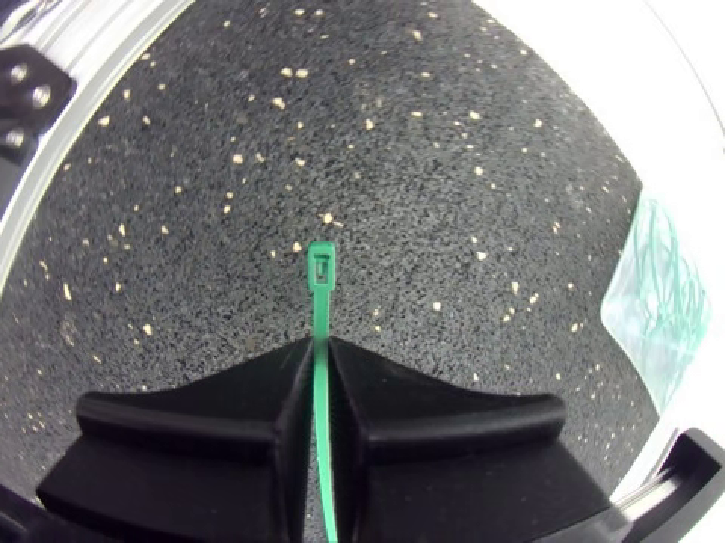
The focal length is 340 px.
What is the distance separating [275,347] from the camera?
17.4 centimetres

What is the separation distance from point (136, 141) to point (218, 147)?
0.168 ft

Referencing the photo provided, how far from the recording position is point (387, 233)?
182 mm

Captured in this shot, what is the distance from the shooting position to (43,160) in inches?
4.96

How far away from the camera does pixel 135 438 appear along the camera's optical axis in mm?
34

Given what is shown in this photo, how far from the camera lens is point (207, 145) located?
16.1cm

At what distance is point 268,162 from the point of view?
16.8cm

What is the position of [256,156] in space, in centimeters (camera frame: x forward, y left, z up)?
(16.6, 5.5, 6.1)

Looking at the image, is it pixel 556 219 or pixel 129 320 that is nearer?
pixel 129 320

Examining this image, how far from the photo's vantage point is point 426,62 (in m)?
0.182

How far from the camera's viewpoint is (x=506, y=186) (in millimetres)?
195

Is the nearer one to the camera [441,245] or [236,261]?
[236,261]

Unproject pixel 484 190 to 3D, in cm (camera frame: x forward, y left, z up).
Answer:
(19.2, -7.3, 4.7)

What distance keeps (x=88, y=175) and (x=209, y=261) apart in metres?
0.095

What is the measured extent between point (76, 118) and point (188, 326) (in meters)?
0.143

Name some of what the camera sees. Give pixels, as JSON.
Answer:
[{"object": "green cable tie", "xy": [319, 308]}]

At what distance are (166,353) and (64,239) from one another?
95mm
